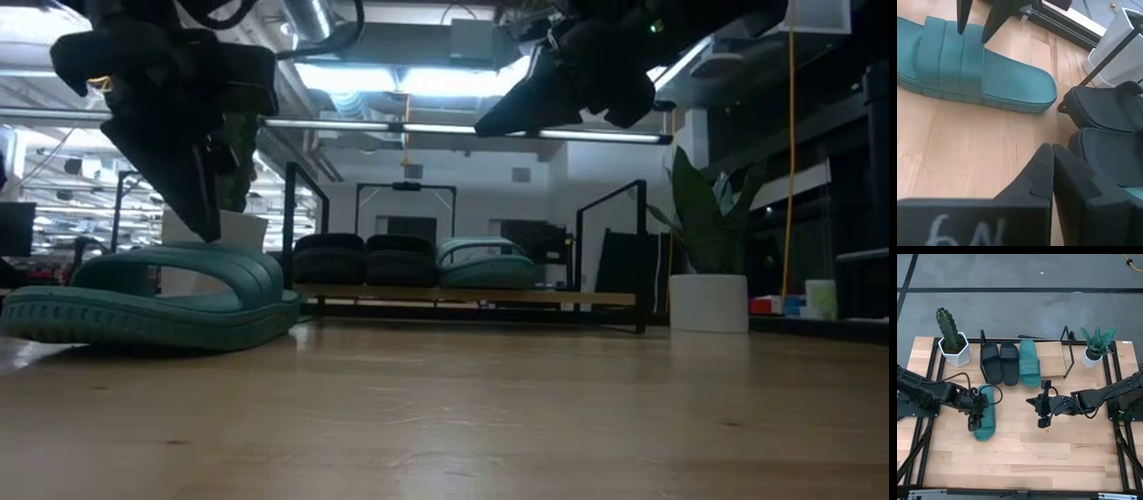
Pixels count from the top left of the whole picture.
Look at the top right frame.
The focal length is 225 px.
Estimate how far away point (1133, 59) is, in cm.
43.4
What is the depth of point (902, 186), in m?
0.215
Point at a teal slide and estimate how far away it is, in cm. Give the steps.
Location: (1011, 81)
Endpoints: (954, 100), (969, 24)
Apparent size = sqrt((969 - 954)^2 + (100 - 24)^2) = 77 px
Actual size ≈ 10.2 cm
Depth = focal length * actual size / apparent size = 225 * 10.2 / 77 = 29.8 cm
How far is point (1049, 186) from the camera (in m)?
0.068
